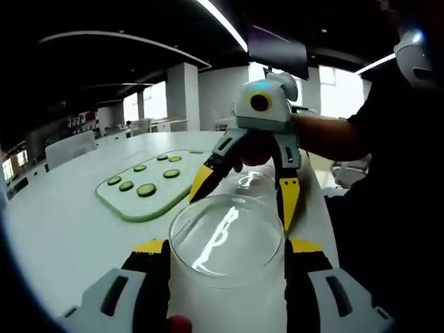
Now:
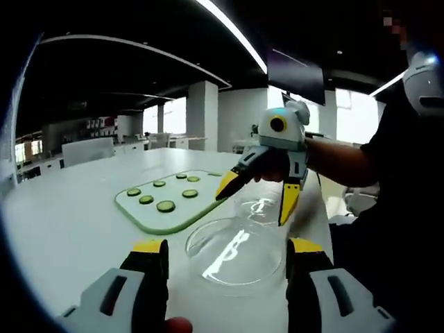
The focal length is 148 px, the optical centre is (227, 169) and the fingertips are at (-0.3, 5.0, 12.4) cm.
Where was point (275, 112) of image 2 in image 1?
[255, 88]
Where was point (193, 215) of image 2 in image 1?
[176, 195]
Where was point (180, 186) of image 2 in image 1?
[161, 167]
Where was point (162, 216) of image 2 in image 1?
[143, 201]
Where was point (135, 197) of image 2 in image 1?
[115, 185]
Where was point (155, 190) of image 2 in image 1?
[135, 175]
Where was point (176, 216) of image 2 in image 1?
[157, 199]
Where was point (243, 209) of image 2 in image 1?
[230, 184]
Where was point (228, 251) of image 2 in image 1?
[218, 233]
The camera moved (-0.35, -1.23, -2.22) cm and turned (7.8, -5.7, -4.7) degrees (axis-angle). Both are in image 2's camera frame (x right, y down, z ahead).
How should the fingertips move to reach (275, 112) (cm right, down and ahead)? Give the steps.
In image 1: (255, 88)
Lens distortion: too large to triangulate
Estimated depth ≈ 20.6 cm
Right of the camera ≈ 7.4 cm
Down from the camera ≈ -8.7 cm
From the fingertips = (right, down, depth) - fingertips = (7.4, -8.7, 20.6) - (-0.3, 5.0, 12.4) = (7.7, -13.7, 8.2) cm
If I closed now, would that point be between the fingertips? no
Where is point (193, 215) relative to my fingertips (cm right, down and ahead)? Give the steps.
In image 1: (176, 195)
Lens distortion: small
Corrected for the turn = (176, 195) rotated by (-7.8, 5.7, 4.7) degrees = (188, 212)
Shift in x = 188 - 193 = -5 px, too small to triangulate
Estimated depth ≈ 21.5 cm
Right of the camera ≈ -5.1 cm
Down from the camera ≈ 7.1 cm
From the fingertips = (right, down, depth) - fingertips = (-5.1, 7.1, 21.5) - (-0.3, 5.0, 12.4) = (-4.8, 2.1, 9.1) cm
If I closed now, would that point be between the fingertips? no
